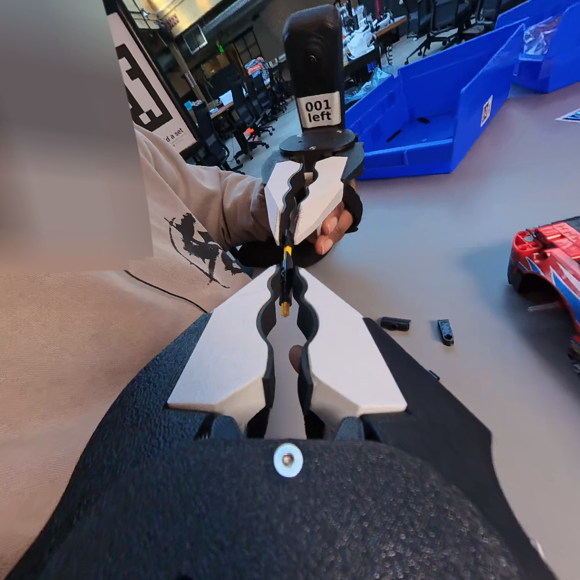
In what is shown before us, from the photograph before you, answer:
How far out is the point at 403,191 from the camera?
0.381 metres

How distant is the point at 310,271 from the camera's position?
342 mm

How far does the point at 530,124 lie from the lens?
0.364m

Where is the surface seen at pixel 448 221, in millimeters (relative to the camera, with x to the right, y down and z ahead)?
(194, -84, 297)

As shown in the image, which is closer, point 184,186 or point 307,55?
point 307,55

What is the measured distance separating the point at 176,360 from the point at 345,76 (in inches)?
110.12

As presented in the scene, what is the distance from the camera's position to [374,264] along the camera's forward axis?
0.980ft

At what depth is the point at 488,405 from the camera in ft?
0.535

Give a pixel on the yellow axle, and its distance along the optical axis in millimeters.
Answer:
(285, 309), 136 millimeters

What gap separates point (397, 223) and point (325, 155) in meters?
0.169

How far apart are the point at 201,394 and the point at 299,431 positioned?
0.165 meters

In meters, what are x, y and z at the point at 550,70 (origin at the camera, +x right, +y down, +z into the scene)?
(0.408, -0.343, 0.380)

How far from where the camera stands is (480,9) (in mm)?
2415

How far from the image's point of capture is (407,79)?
0.527 metres

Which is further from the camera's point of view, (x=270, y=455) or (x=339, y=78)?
(x=339, y=78)

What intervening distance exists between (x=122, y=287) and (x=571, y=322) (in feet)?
1.121

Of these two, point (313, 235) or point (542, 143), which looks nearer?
point (313, 235)

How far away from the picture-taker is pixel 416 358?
203mm
